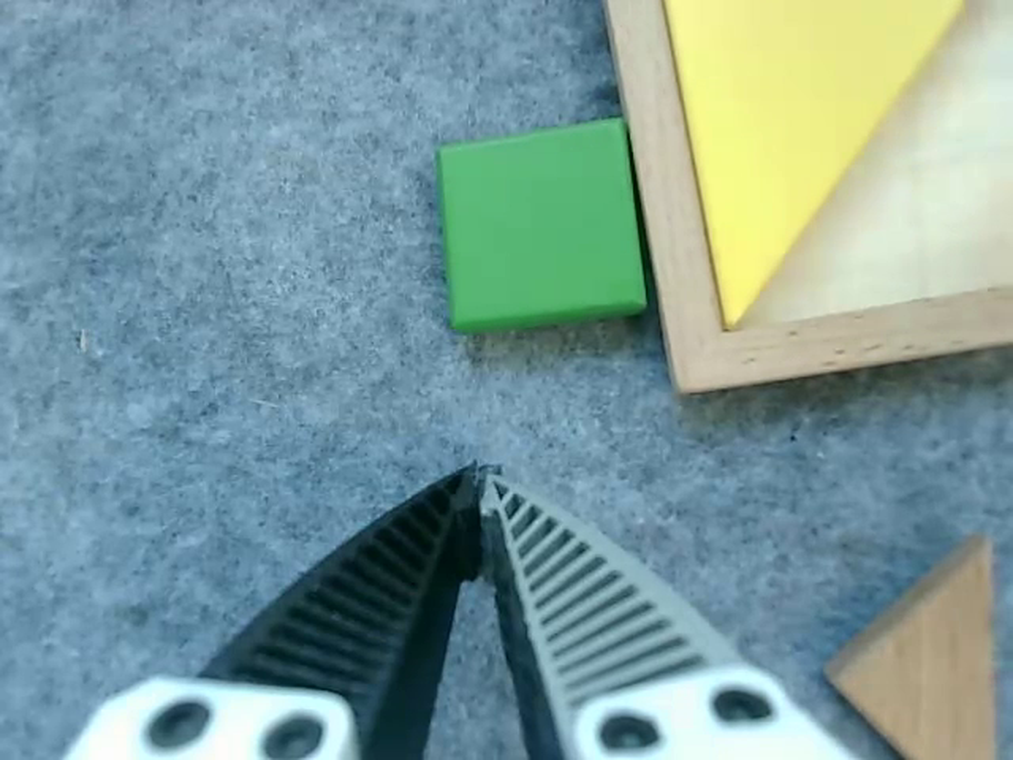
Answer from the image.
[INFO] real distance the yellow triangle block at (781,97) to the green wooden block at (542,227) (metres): 0.05
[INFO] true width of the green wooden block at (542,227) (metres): 0.03
